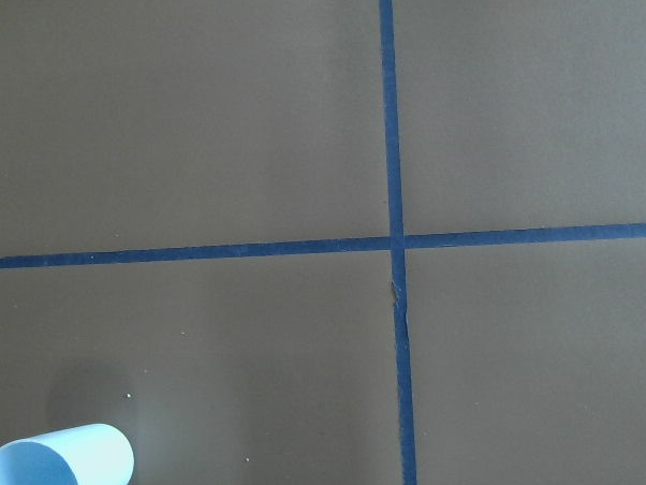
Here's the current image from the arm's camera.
**Question:** how far away is point (604, 100) from the camera in this shot
No need to be exact.
**Answer:** 36 centimeters

**Question:** how far away is point (265, 412) from the camera in this shot
No need to be exact.
**Answer:** 37 centimeters

**Question:** how far away is point (52, 416) from the camera in this shot
No need to be exact.
**Answer:** 40 centimeters

**Question:** how far away is point (488, 390) from the camera in this shot
No need to be exact.
**Answer:** 35 centimeters

**Question:** how far away is point (426, 98) from the camera in this shot
No need to be exact.
**Answer:** 38 centimeters

**Question:** how far away is point (131, 295) from the camera in this shot
No need to be exact.
**Answer:** 40 centimeters

**Question:** Estimate how far from the lens point (431, 233) is. No need to be exact.
**Answer:** 37 centimeters

